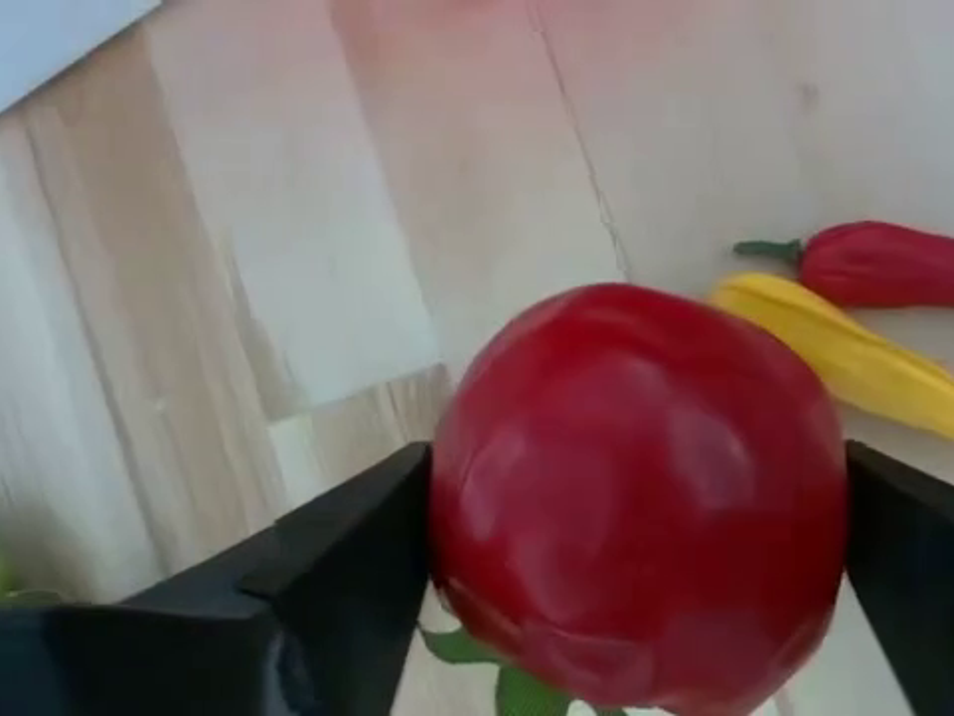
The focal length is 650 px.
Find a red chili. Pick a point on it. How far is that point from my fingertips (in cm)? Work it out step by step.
Where the fingertips would meet: at (634, 477), depth: about 11.0 cm
Red chili: at (875, 265), depth: about 12.5 cm
Forward = object depth - fingertip depth = 12.5 - 11.0 = 1.5 cm
Right of the fingertips: about 4.9 cm
Down from the fingertips: about -3.8 cm
Straight-line distance = sqrt(forward^2 + right^2 + down^2) = sqrt(1.5^2 + 4.9^2 + (-3.8)^2) = 6.4 cm
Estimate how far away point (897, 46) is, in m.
0.135
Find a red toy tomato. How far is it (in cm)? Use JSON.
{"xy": [640, 474], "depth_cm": 7.5}
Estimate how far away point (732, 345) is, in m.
0.083
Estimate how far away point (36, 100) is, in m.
0.152
